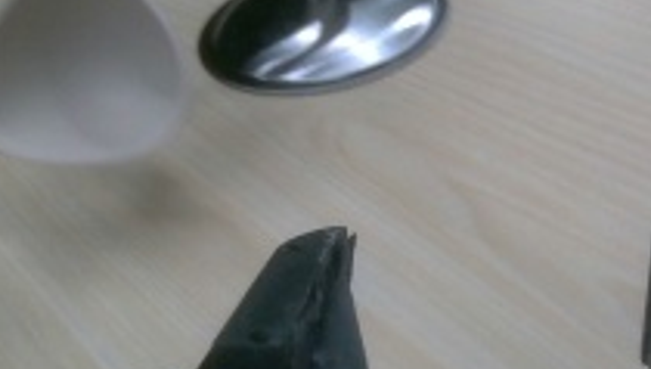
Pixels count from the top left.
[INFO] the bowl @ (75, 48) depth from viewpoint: 0.28 m
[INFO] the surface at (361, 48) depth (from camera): 0.36 m
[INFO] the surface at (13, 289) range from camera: 0.30 m
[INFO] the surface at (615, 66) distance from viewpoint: 0.32 m
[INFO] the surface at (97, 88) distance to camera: 0.28 m
